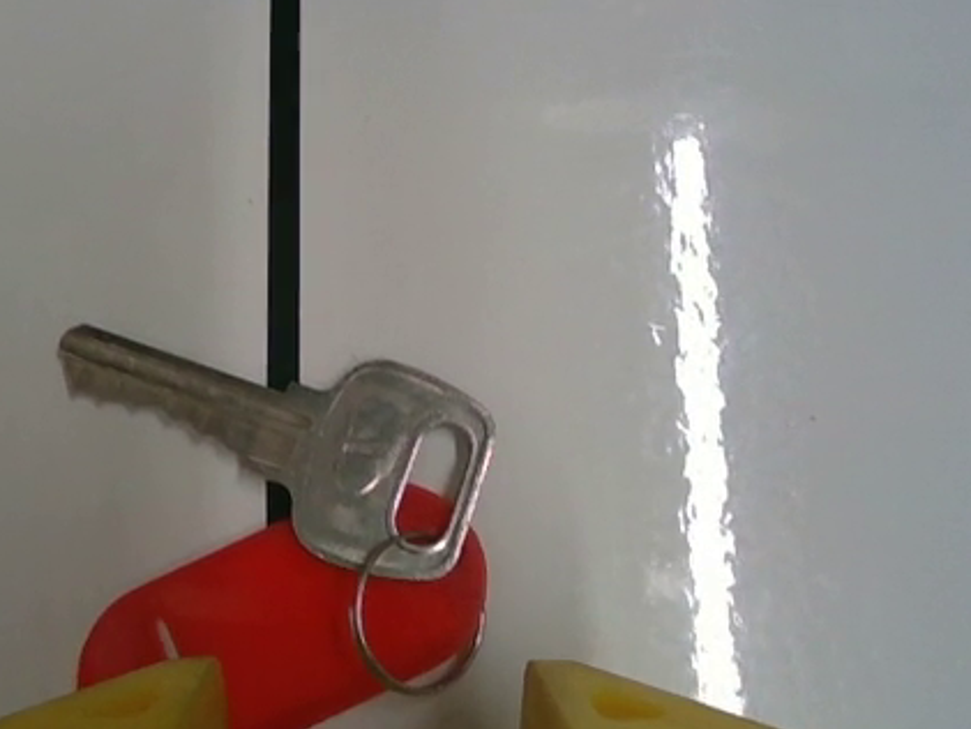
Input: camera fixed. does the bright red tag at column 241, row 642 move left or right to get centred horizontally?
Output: Right.
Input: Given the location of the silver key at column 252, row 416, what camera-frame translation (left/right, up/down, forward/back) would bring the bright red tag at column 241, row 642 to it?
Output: Right: 0.1 centimetres; up: 2.6 centimetres; forward: 0.5 centimetres.
